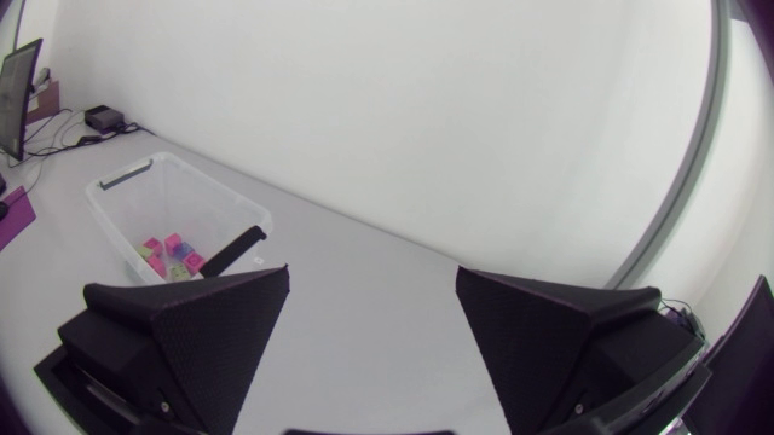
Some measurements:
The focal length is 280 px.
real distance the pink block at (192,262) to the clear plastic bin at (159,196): 14.4 centimetres
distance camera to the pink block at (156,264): 35.2 centimetres
